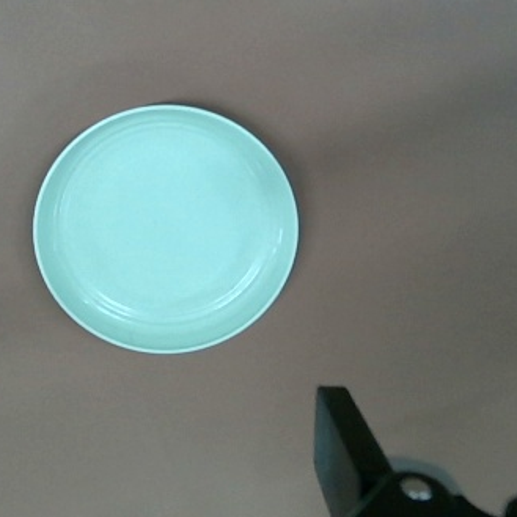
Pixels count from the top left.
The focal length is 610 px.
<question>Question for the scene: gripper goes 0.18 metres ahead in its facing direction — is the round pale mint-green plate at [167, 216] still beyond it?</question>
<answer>Yes</answer>
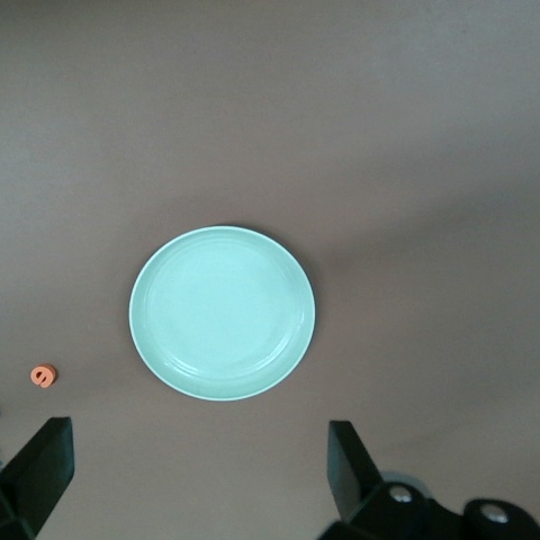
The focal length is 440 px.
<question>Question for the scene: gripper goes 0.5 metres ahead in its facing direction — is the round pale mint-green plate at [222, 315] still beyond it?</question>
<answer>No</answer>
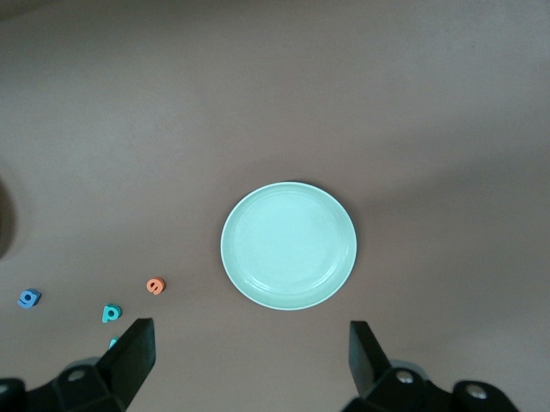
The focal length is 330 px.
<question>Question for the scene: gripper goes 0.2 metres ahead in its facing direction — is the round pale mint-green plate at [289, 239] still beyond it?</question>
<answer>Yes</answer>
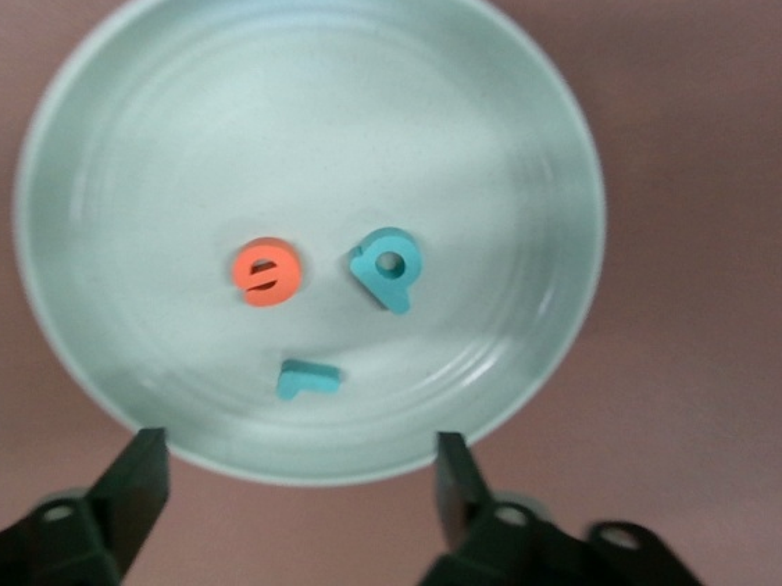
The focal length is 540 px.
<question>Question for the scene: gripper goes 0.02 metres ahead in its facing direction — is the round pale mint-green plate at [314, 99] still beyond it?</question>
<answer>Yes</answer>
